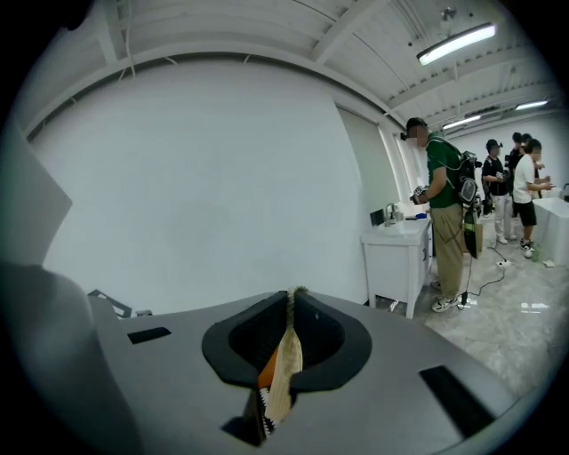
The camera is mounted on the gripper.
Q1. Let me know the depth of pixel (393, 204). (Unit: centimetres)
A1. Its depth is about 131.8 centimetres.

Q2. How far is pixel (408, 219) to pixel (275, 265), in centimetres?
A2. Best guess: 170.8 centimetres.

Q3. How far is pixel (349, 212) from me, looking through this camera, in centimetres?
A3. Estimated at 111.8 centimetres.

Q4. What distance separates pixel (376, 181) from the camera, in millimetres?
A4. Close to 1716 millimetres.

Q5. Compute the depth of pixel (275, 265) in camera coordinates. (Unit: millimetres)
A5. 786 millimetres, roughly.

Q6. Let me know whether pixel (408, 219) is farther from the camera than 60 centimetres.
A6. yes

